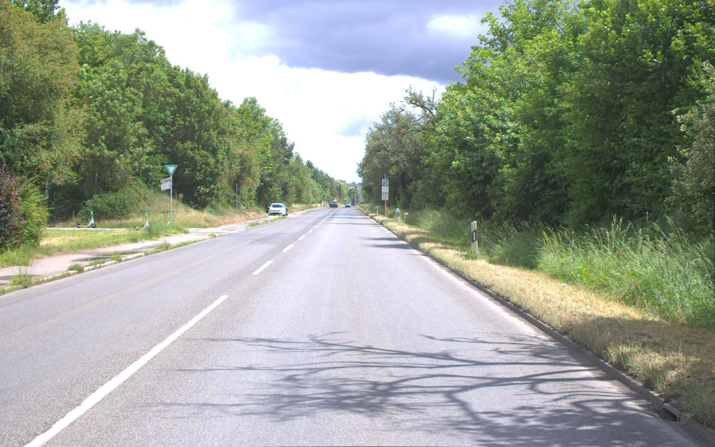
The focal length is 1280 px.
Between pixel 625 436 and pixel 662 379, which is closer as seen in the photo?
pixel 625 436

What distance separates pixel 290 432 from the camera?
28.1 ft

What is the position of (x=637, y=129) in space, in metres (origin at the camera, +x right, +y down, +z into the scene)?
(6.70, -2.11, 30.28)

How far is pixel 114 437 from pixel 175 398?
1.72 m

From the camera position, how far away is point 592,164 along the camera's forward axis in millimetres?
33233

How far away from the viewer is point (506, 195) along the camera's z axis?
1600 inches

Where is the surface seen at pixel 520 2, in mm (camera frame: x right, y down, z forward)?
(5913, -7711, 45783)

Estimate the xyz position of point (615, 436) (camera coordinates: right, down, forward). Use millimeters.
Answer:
(1725, 1429, 8461)

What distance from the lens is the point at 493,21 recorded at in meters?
54.7

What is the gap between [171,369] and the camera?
1159 centimetres

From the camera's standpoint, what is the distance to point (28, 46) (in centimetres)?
3820

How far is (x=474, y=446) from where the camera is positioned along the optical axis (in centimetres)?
813

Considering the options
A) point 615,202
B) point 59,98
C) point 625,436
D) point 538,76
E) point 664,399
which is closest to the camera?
point 625,436

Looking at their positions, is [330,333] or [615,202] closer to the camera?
[330,333]

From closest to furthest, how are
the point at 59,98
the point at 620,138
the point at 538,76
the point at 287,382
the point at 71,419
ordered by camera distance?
the point at 71,419, the point at 287,382, the point at 620,138, the point at 59,98, the point at 538,76

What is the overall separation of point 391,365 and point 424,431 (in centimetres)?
342

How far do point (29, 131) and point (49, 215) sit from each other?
101 inches

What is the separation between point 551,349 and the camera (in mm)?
13454

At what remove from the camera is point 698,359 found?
456 inches

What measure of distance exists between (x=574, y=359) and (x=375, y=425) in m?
4.42

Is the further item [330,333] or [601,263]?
[601,263]

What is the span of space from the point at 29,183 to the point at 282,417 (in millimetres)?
29892

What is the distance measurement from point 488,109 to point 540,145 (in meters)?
4.99
